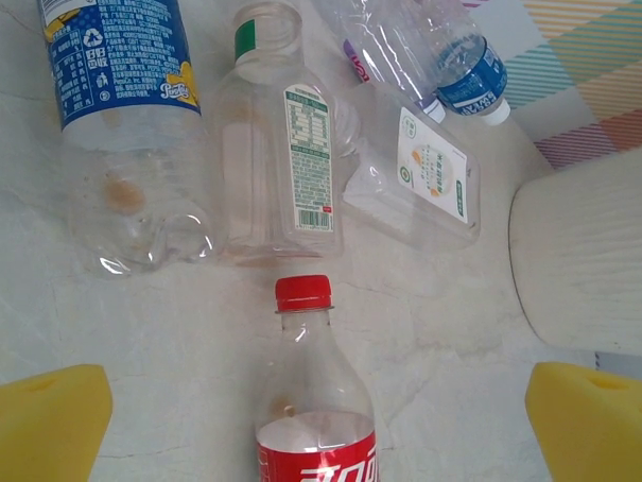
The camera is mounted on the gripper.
If the image is read out row by row starting from the top, is the red cap at (307, 291) reached after the red-capped bottle at (314, 413)? No
Which has less clearance from the photo's bottom edge, the red cap at (307, 291) or the red-capped bottle at (314, 413)? The red-capped bottle
